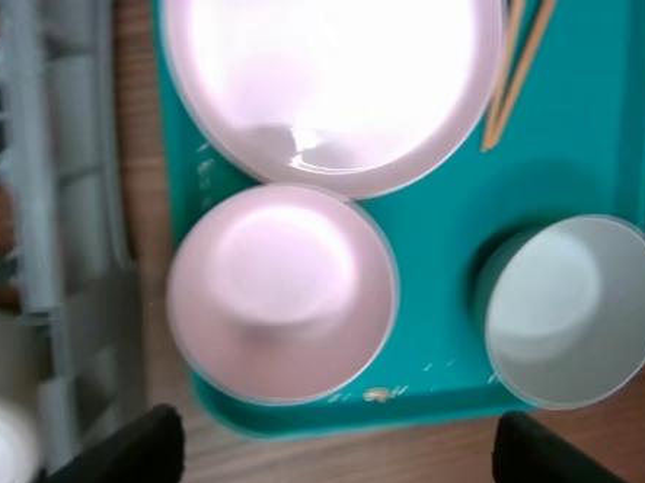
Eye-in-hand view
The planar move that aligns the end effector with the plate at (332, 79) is 4 mm left and 47 mm up.
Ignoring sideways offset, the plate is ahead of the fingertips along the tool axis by 225 mm.
